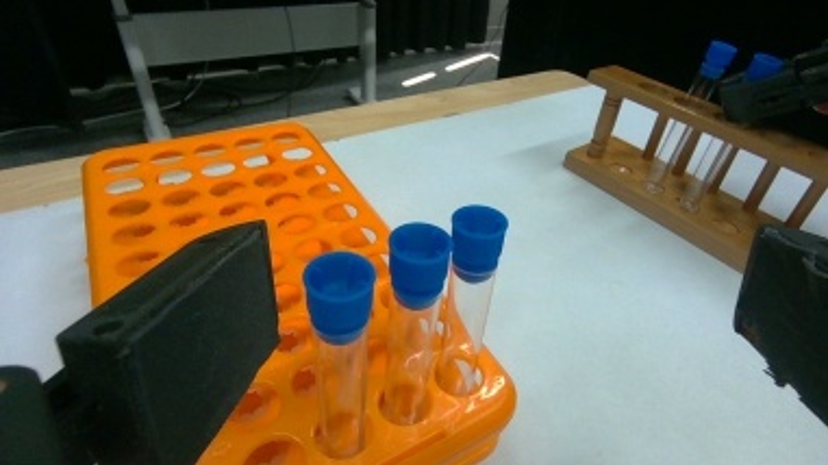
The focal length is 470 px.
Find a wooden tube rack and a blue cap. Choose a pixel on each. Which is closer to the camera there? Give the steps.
Wooden tube rack: at (609, 161), depth: about 39.4 cm
Blue cap: at (420, 242), depth: about 12.5 cm
Comparison: 12.5 < 39.4
Closer: blue cap
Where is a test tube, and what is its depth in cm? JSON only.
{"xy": [479, 222], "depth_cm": 14.1}
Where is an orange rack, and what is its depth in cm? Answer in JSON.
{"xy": [170, 190], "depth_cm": 24.5}
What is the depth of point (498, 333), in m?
0.255
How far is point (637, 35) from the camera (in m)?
1.154
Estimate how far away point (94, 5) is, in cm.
164.1
